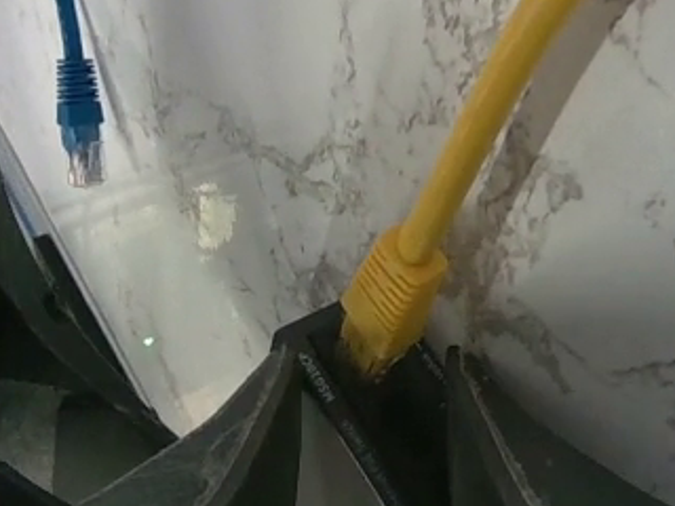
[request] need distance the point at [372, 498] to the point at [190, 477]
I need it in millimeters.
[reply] 64 mm
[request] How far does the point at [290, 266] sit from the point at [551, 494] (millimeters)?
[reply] 129 mm
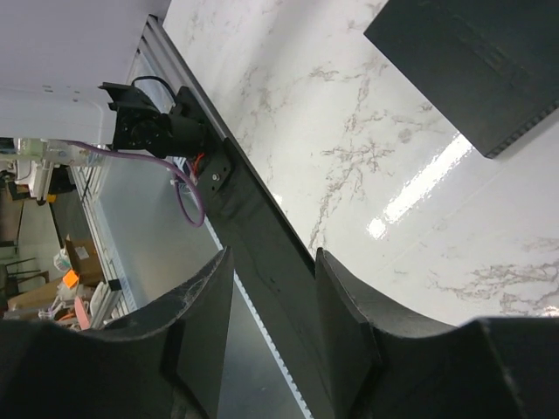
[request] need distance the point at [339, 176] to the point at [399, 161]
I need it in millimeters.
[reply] 69 mm
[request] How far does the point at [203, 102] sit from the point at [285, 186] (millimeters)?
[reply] 223 mm
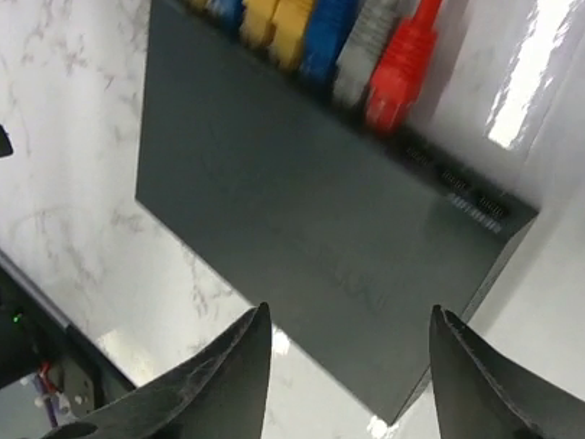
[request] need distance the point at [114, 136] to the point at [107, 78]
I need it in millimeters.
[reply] 32 mm
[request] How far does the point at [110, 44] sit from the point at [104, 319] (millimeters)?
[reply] 216 mm
